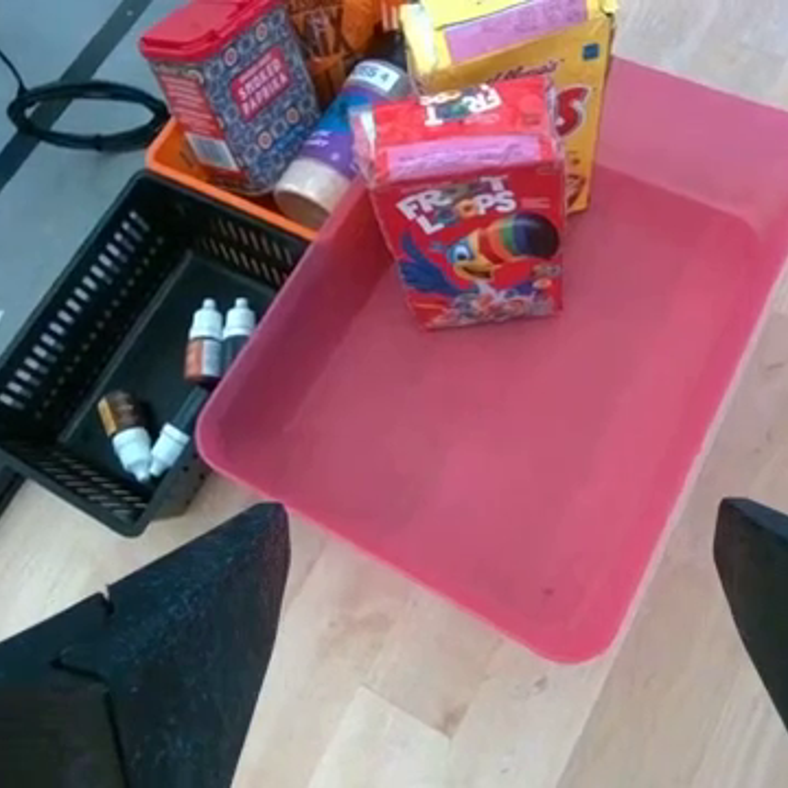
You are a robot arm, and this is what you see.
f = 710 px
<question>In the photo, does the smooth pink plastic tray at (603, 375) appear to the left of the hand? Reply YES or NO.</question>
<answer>NO</answer>
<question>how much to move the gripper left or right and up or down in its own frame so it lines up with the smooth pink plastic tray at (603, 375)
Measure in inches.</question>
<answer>right: 2.9 inches, then down: 2.0 inches</answer>
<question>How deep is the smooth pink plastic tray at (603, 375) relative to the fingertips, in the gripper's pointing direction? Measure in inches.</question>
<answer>roughly 9.3 inches</answer>
